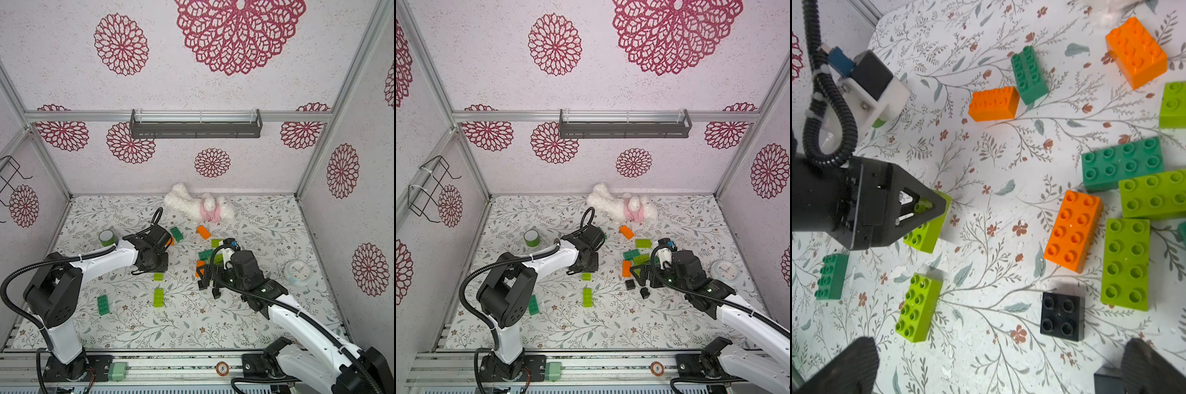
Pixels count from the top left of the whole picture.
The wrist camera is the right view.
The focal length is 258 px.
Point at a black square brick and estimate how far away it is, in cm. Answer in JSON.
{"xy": [1061, 316], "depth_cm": 21.0}
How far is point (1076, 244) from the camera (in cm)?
22.1
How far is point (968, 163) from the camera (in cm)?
34.6
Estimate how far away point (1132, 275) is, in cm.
19.2
